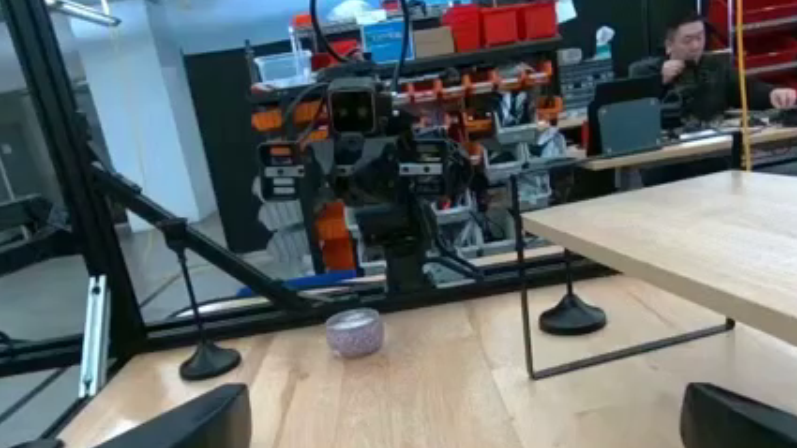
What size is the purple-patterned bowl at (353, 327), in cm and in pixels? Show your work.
Physical size ≈ 5.9 cm
Edges: (327, 333), (383, 333)
Size in pixels = 383 − 327 = 56 px
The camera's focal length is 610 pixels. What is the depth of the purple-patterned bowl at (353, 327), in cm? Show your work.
Depth = focal length × physical size ÷ size in pixels = 610 × 5.9 ÷ 56 = 64.3 cm
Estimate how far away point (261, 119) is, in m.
2.864
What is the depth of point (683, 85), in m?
2.680
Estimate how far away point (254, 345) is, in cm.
73.1
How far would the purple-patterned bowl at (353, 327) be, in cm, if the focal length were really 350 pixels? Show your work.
Depth = focal length × physical size ÷ size in pixels = 350 × 5.9 ÷ 56 = 36.9 cm
